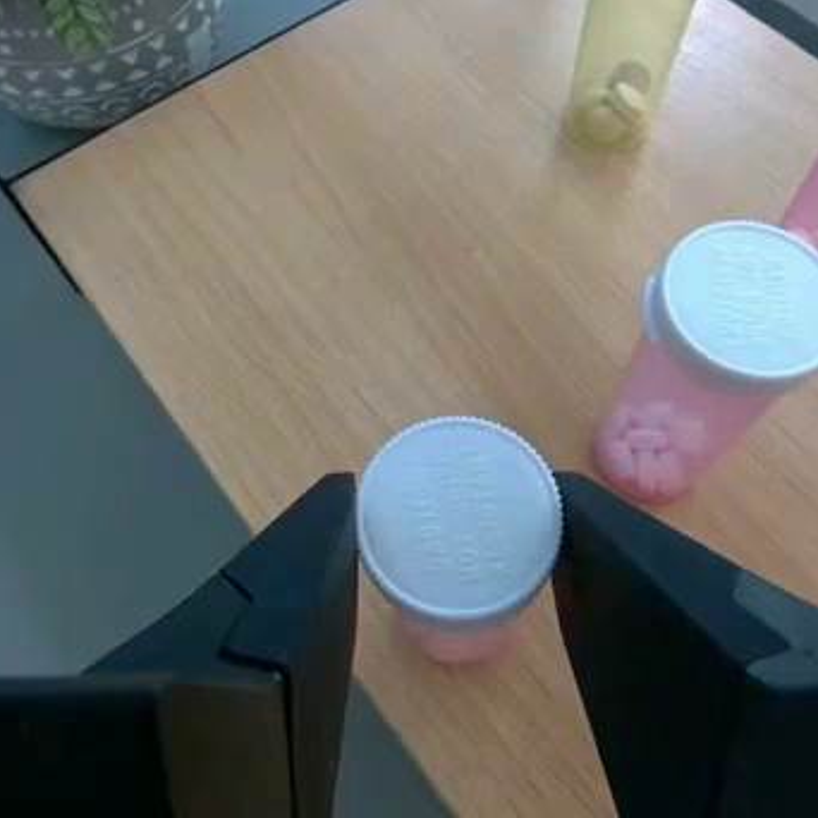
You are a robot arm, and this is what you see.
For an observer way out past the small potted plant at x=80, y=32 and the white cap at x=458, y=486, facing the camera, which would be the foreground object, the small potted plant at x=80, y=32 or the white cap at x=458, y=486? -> the small potted plant
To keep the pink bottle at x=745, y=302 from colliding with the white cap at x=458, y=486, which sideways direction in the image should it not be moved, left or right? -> left
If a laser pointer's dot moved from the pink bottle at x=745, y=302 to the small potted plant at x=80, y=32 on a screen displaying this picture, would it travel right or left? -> left
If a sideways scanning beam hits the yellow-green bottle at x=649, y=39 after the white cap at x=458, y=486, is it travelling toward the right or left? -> right
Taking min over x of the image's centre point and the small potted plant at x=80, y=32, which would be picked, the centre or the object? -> the object
